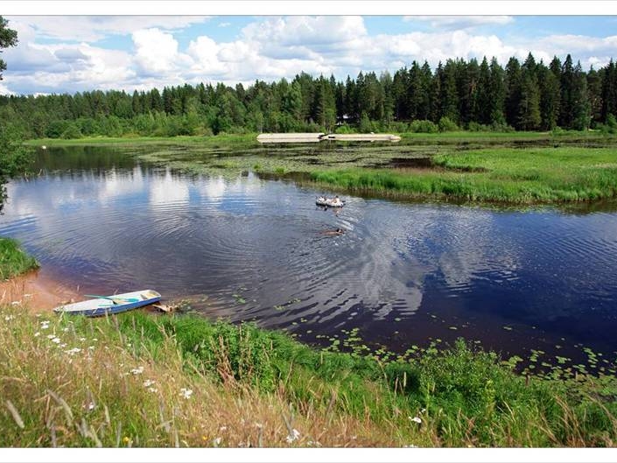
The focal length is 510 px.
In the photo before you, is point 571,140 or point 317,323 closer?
point 317,323

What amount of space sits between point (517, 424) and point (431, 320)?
22.3ft

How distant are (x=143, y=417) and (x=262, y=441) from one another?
3.85ft

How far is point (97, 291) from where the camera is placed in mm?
15766

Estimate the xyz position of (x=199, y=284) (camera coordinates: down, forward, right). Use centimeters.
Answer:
(167, 1604, -342)

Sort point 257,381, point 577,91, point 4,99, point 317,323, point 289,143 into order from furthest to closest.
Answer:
point 289,143 → point 577,91 → point 4,99 → point 317,323 → point 257,381

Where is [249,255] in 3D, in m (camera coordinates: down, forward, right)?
(0.87, 18.87, -2.16)

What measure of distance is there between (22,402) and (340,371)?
19.9ft

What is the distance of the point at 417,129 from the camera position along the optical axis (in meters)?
79.7

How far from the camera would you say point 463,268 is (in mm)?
17292

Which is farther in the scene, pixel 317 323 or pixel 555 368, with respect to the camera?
pixel 317 323

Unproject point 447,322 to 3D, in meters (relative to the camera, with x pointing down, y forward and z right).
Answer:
(2.37, 13.24, 3.62)

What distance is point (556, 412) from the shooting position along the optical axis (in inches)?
308

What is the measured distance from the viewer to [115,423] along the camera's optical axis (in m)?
4.80

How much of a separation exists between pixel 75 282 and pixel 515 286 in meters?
13.9

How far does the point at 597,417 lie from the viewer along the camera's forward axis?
7.71m

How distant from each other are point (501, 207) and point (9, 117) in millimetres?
24885

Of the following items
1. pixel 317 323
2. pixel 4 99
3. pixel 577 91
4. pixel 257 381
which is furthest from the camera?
pixel 577 91

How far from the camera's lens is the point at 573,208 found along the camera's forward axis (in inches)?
1027

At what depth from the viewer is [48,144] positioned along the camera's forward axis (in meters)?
78.8

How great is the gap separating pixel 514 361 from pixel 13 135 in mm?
20428

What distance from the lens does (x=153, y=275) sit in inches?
668
